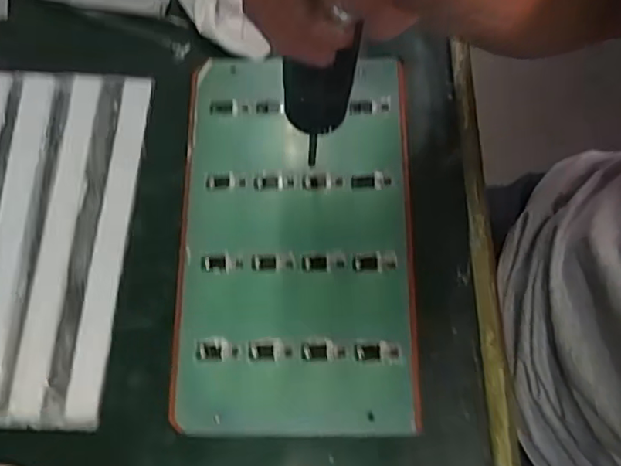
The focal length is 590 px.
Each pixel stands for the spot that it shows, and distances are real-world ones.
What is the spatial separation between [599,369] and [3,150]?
0.46 m

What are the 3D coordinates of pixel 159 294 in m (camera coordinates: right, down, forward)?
(-0.103, 0.042, 0.397)

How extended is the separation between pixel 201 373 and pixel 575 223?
34.5 centimetres

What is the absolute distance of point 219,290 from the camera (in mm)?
366

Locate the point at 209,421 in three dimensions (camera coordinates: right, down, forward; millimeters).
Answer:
(-59, 111, 343)

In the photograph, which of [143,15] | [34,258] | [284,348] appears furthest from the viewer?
[143,15]

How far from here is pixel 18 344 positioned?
1.249 ft

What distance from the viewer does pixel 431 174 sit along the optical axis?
416 millimetres

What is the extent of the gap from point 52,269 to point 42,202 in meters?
0.05

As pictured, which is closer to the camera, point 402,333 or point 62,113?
point 402,333

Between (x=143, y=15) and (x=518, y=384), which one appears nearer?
(x=143, y=15)

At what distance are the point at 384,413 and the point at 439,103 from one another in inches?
8.86

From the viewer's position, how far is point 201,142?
0.40 m

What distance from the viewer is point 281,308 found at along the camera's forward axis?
363mm

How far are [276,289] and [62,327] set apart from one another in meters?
0.15

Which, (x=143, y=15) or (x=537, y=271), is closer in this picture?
(x=143, y=15)

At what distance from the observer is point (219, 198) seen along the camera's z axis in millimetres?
385

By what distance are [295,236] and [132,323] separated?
0.12 meters

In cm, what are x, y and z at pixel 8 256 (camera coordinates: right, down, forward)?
(-20.6, 1.6, 39.6)

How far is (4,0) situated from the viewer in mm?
472

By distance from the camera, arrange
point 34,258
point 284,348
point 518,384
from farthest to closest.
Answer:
point 518,384 → point 34,258 → point 284,348

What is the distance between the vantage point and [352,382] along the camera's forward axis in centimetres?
35.0

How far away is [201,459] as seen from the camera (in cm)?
35.8
